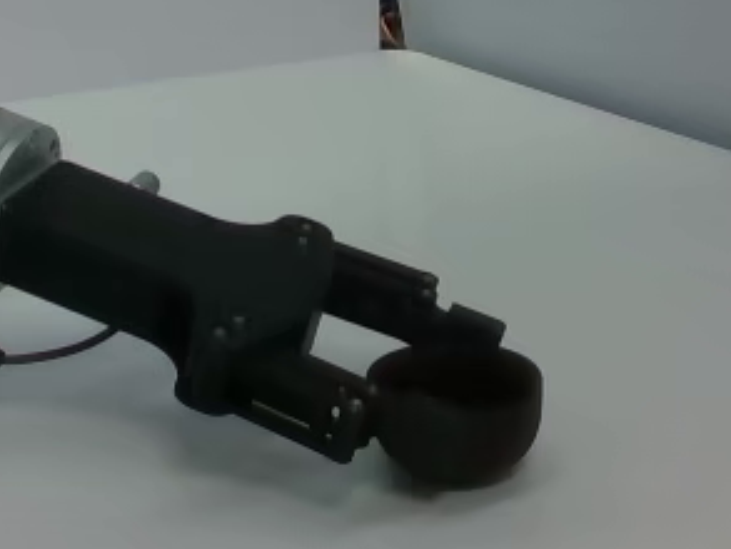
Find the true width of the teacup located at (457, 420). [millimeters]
50 millimeters.
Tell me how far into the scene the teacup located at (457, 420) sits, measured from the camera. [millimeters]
434 millimeters.
